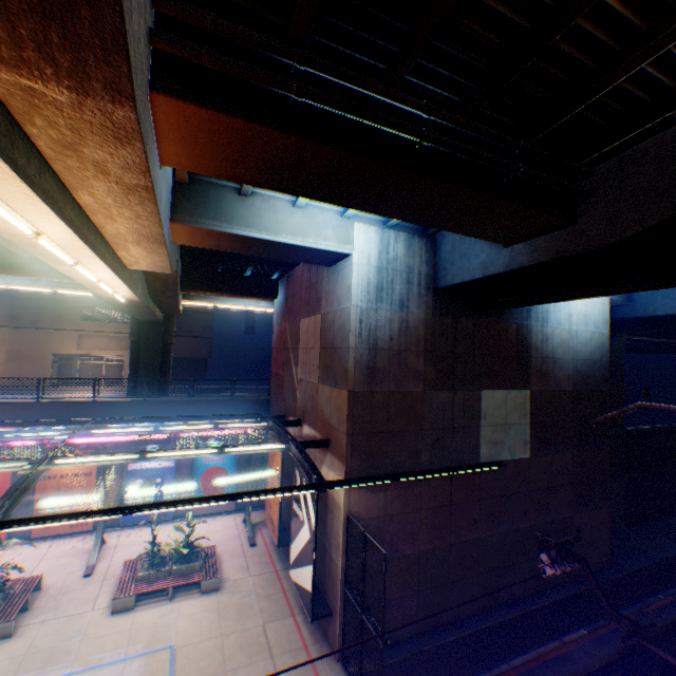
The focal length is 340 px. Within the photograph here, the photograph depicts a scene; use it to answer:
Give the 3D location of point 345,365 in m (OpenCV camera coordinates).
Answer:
(0.28, 1.00, 12.09)

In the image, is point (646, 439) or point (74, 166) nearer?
point (74, 166)

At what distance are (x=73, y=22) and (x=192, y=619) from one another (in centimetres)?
1701

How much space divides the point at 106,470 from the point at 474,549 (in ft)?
59.4

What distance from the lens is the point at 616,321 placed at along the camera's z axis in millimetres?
20844

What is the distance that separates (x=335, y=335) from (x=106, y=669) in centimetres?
1308

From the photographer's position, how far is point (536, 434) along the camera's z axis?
15562mm

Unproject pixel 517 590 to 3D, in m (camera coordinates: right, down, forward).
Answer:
(7.82, 11.05, 14.77)

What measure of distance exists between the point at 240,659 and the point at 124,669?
3593 millimetres

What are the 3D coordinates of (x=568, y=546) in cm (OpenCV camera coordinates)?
(1107, 1001, 1622)

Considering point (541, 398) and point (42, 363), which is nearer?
point (541, 398)

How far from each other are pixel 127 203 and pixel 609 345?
1047 inches

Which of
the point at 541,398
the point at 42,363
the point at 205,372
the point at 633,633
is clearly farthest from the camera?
the point at 205,372

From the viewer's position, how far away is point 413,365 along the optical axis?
12961 millimetres

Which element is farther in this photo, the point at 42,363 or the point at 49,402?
the point at 42,363

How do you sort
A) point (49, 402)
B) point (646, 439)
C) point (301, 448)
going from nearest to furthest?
point (301, 448) → point (49, 402) → point (646, 439)

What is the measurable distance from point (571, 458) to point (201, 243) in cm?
1917

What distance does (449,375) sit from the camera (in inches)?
537

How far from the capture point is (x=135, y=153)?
4887mm

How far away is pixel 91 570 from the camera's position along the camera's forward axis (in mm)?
15180

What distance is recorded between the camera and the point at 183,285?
20078mm

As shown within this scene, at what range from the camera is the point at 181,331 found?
3941 cm

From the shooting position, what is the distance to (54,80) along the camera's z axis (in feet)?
11.9
